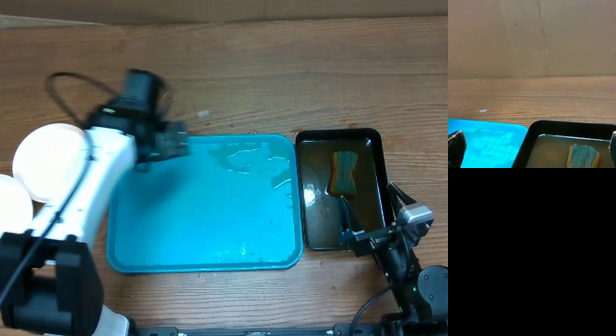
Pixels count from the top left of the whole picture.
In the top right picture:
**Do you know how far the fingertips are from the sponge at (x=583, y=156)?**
7.7in

